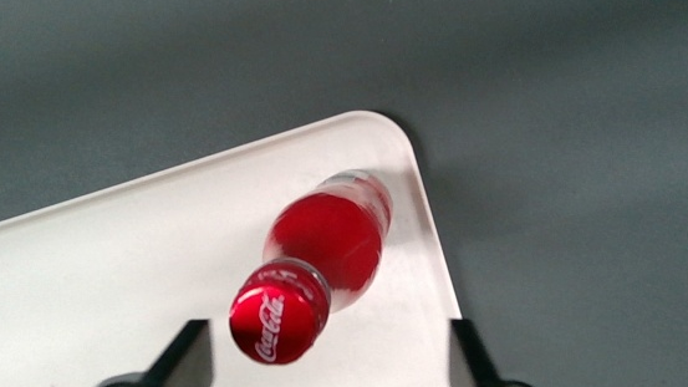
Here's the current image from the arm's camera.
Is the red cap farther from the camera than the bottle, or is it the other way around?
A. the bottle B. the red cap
A
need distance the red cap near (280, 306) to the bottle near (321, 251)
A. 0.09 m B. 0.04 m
B
